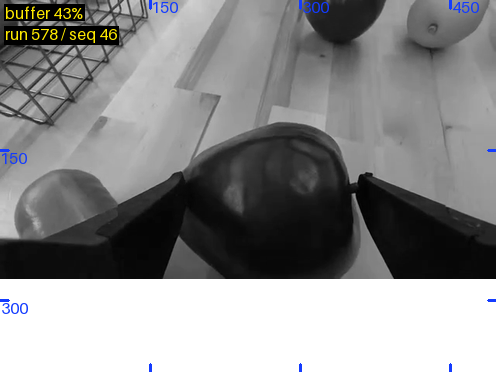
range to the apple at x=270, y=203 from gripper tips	2 centimeters
